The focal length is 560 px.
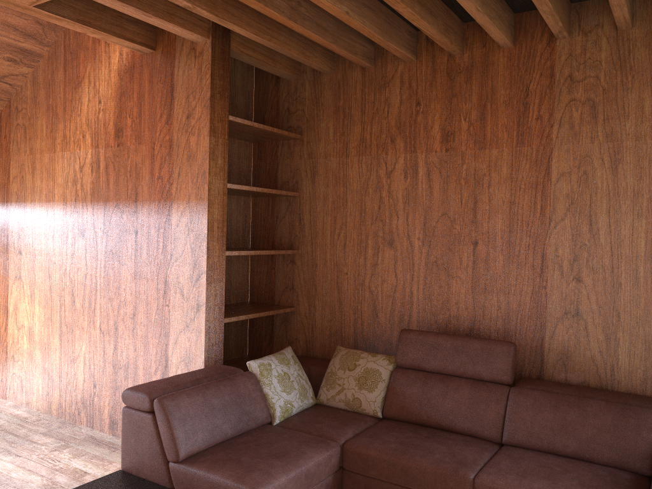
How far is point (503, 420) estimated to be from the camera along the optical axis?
8.82 ft

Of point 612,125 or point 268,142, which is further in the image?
point 268,142

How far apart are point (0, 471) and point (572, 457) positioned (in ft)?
9.24

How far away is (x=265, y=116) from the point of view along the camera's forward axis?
3888 millimetres

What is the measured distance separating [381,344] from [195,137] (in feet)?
5.30

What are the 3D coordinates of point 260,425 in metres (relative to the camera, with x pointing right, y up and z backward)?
(-0.37, -0.88, -2.80)

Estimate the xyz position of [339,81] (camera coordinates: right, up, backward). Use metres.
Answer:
(0.03, 1.05, -3.57)

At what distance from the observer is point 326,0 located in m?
2.48

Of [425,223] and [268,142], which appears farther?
[268,142]

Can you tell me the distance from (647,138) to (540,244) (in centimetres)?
70

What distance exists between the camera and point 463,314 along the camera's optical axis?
3.15 m

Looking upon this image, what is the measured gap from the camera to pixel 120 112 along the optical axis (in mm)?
3405

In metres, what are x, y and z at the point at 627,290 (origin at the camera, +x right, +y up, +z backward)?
(1.40, -0.20, -2.71)

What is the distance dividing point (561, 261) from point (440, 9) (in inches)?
55.6

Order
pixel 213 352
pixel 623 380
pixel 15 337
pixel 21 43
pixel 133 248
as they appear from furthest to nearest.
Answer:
pixel 15 337, pixel 21 43, pixel 133 248, pixel 213 352, pixel 623 380

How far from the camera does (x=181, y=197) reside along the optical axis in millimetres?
3129

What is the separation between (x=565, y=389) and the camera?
8.89 feet

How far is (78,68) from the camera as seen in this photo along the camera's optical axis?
3.62 metres

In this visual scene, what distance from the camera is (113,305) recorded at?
3.45m

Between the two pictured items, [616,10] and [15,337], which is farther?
[15,337]

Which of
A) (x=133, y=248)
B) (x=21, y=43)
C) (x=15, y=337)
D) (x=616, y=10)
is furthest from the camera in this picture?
(x=15, y=337)

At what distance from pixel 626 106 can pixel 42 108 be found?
3.58 meters

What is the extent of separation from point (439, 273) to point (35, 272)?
2.74 meters
